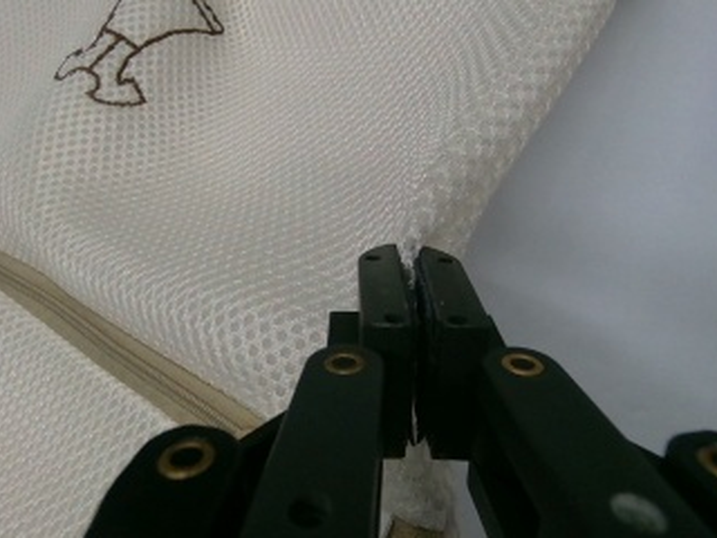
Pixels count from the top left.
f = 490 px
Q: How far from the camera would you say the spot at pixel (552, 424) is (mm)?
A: Close to 58 millimetres.
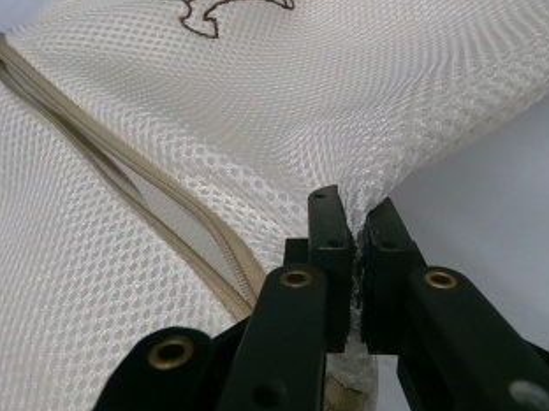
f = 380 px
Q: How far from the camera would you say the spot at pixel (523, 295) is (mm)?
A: Close to 148 millimetres.
